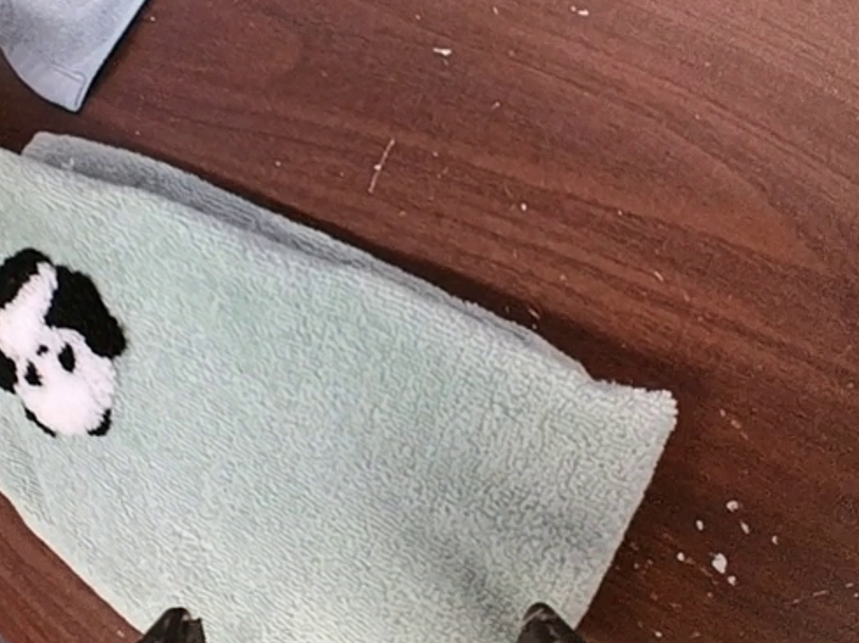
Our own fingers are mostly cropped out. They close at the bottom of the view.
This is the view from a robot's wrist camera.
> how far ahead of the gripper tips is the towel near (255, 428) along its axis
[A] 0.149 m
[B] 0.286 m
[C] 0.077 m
C
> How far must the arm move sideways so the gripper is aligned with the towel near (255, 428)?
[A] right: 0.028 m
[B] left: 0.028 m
B
